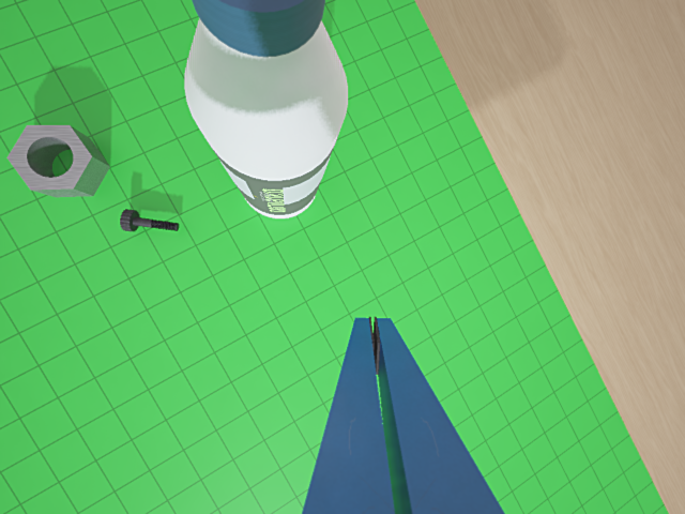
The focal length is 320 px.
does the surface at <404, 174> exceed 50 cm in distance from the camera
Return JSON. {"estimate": false}
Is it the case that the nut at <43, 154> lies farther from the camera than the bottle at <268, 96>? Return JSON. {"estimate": true}
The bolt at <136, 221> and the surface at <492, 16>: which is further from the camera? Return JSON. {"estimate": "surface at <492, 16>"}
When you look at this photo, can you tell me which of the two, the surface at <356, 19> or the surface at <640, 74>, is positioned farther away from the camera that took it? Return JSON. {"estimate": "surface at <640, 74>"}
